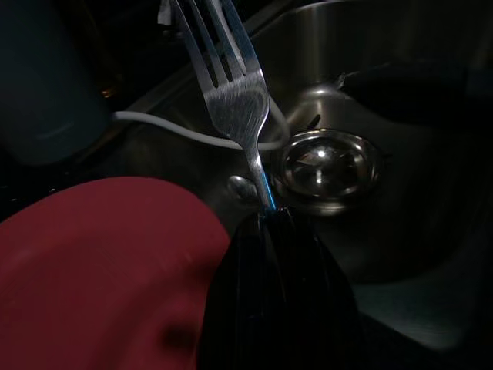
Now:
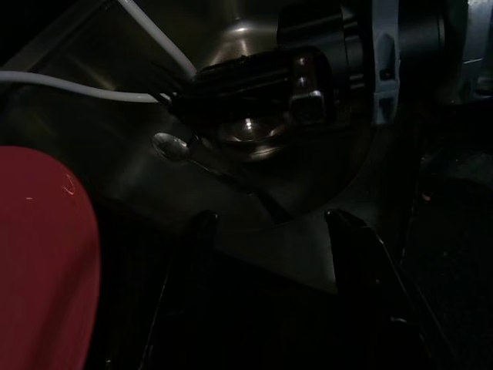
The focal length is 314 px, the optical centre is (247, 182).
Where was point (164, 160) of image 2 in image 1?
[236, 202]
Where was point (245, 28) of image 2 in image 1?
[322, 91]
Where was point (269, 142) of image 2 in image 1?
[341, 200]
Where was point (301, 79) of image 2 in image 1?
moved
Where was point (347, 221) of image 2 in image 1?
on the gripper
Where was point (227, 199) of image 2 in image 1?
hidden
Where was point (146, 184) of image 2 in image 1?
hidden
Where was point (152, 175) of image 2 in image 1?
[223, 214]
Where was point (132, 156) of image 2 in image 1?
[208, 194]
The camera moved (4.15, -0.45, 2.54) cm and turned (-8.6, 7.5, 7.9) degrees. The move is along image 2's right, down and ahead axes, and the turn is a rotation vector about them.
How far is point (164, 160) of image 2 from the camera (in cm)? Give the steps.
Match in image 1: (236, 202)
Lens distortion: small
With the camera's turn undone = (236, 202) rotated by (8.6, -7.5, -7.9) degrees = (194, 159)
Disparity in x = 194 - 164 = 30 px
Pixels from centre = 194 - 247 = -53 px
Depth = (focal length · move right - pixels from centre · move ahead) / disparity = (314 · 4.15 - (-53) · 2.54) / 30 = (1303.1 - (-134.62)) / 30 = 1437.72 / 30 = 47.9 cm
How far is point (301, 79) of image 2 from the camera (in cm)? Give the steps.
Match in image 1: it moved, so can't triangulate
Depth by eye ≈ 12.4 cm
